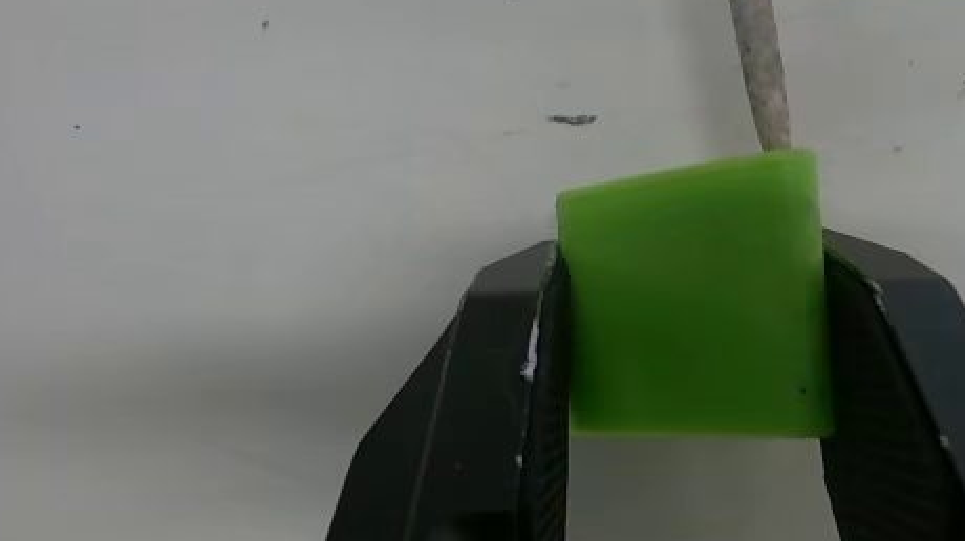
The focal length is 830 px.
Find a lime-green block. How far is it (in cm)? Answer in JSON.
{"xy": [695, 265], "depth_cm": 8.5}
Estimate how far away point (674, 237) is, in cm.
8.5
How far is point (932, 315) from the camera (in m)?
0.072
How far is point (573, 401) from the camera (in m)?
0.089
